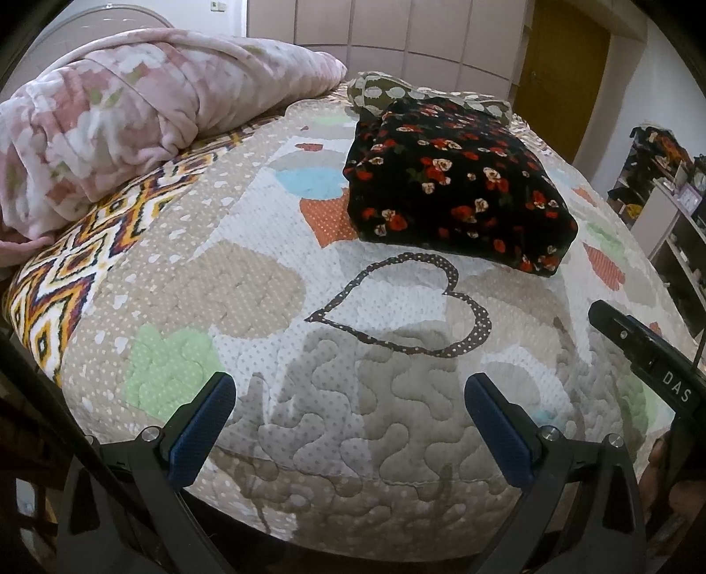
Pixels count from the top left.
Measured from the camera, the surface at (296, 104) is 560 millimetres away.
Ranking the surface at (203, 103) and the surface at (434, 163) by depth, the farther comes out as the surface at (203, 103).
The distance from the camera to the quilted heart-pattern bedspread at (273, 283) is 194 millimetres.
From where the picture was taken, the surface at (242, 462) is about 118 millimetres away.
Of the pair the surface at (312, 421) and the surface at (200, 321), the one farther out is the surface at (200, 321).
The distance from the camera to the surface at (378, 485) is 116 millimetres.
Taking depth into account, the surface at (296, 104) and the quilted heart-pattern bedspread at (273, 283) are 611 millimetres apart.
